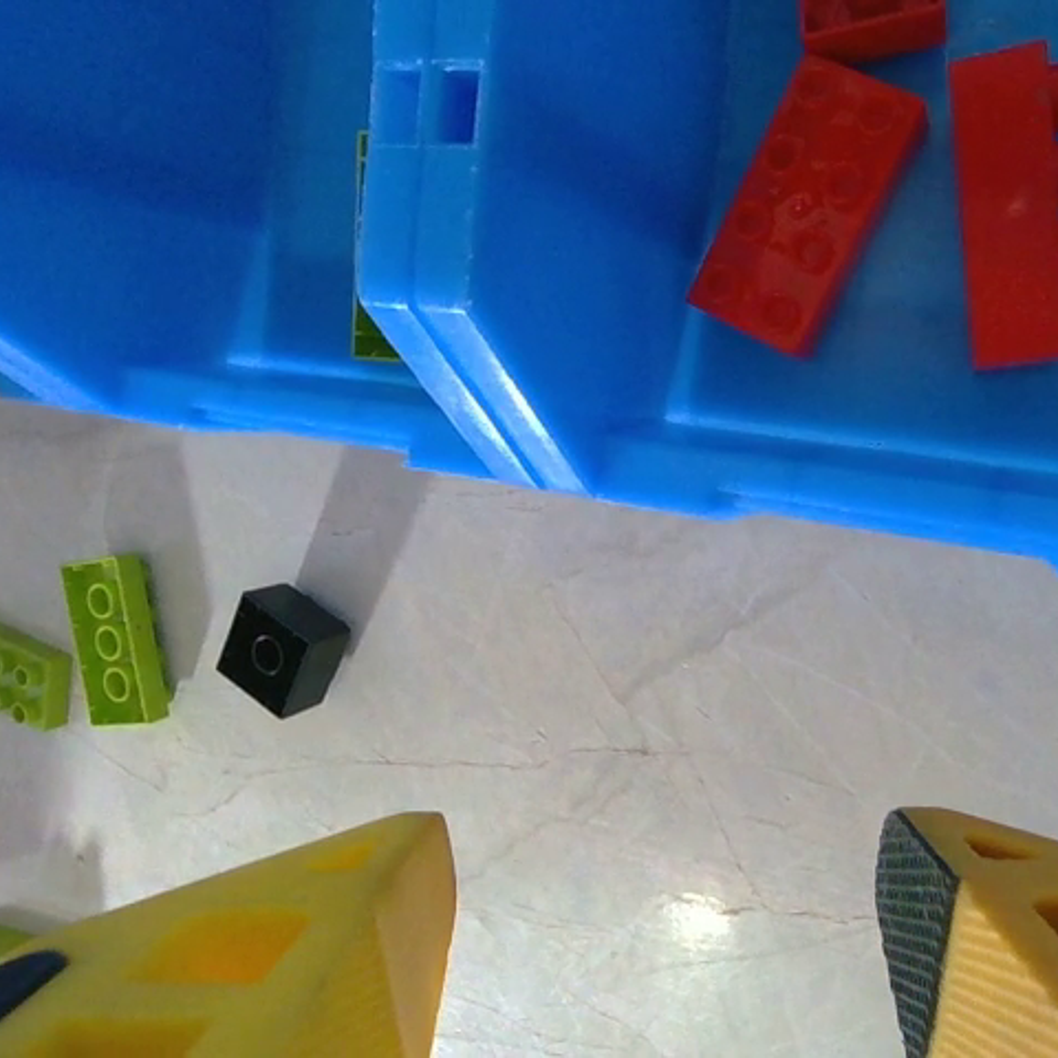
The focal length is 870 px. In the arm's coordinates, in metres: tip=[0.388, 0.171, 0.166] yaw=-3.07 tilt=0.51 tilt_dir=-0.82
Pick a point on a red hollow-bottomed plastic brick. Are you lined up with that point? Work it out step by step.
Red hollow-bottomed plastic brick: at (847, 131)
Going straight down, the gripper lands at: (847, 622)
Error right in the image: about 0.004 m
Error up in the image: about 0.121 m
Image right, in the arm's axes = (cos(yaw), sin(yaw)) = (cos(-3.07), sin(-3.07)) = (-0.997, -0.072)
Image up, in the arm's axes = (-sin(yaw), cos(yaw)) = (0.072, -0.997)
Move = error right * image right + error up * image up = 0.004 * (-0.997, -0.072) + 0.121 * (0.072, -0.997) = (0.005, -0.121) m
New position = tip + move = (0.388, 0.171) + (0.005, -0.121) = (0.393, 0.050) m
Distance to move = sqrt(0.005^2 + (-0.121)^2) = 0.121 m
Lined up (within 0.02 m)? 0.121 >= 0.02, so no
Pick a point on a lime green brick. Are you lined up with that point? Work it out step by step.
Lime green brick: at (106, 589)
Going straight down, the gripper lands at: (847, 622)
Error right in the image: about -0.268 m
Error up in the image: about 0.000 m
Image right, in the arm's axes = (cos(yaw), sin(yaw)) = (cos(-3.07), sin(-3.07)) = (-0.997, -0.072)
Image up, in the arm's axes = (-sin(yaw), cos(yaw)) = (0.072, -0.997)
Move = error right * image right + error up * image up = -0.268 * (-0.997, -0.072) + 0.000 * (0.072, -0.997) = (0.267, 0.019) m
New position = tip + move = (0.388, 0.171) + (0.267, 0.019) = (0.655, 0.190) m
Distance to move = sqrt(0.267^2 + 0.019^2) = 0.268 m
Lined up (within 0.02 m)? 0.268 >= 0.02, so no
